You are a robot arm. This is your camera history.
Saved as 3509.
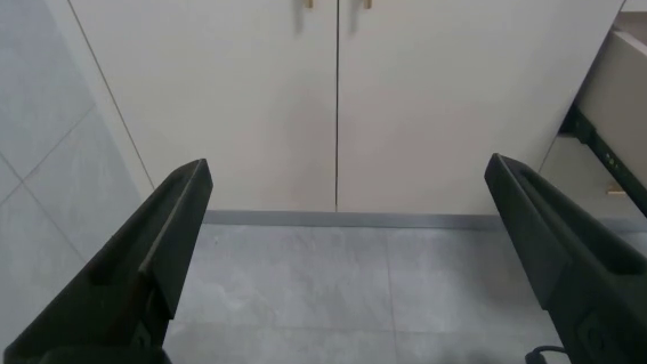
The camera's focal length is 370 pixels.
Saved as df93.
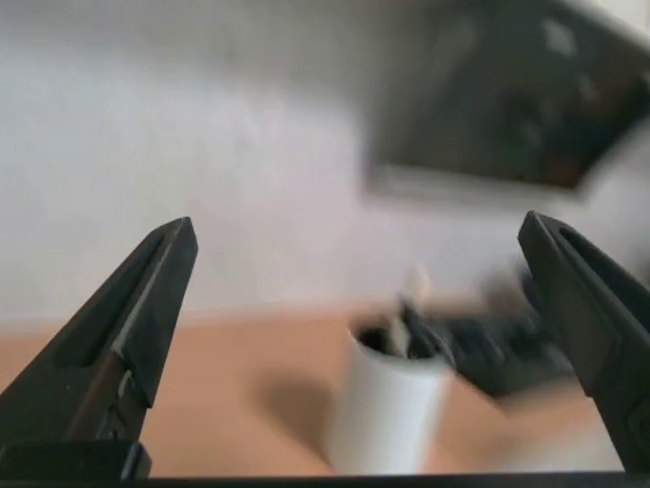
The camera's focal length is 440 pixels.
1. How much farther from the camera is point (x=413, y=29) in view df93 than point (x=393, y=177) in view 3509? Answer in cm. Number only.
25.7
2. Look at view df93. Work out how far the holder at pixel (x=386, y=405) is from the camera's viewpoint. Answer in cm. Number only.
59.4
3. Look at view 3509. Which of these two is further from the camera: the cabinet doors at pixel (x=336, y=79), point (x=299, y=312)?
point (x=299, y=312)
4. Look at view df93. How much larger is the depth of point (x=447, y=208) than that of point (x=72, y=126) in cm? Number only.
56.0
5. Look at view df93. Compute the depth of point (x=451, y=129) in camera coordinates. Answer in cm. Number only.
100.1
